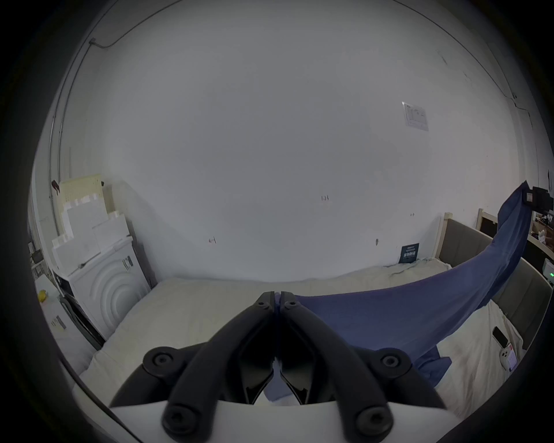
[INFO] the point at (x=418, y=252) depth (from camera) (cm): 89.7
[INFO] the point at (x=189, y=305) camera range (cm): 71.0
[INFO] the point at (x=374, y=236) depth (from camera) (cm): 86.9
[INFO] range to the point at (x=153, y=187) (cm): 82.1
[INFO] depth reading for the point at (x=199, y=179) (cm): 80.4
[INFO] less depth (the point at (x=300, y=230) vs the point at (x=160, y=272)): point at (x=300, y=230)
[INFO] the point at (x=418, y=252) to the point at (x=300, y=230) straight line (cm): 93.4
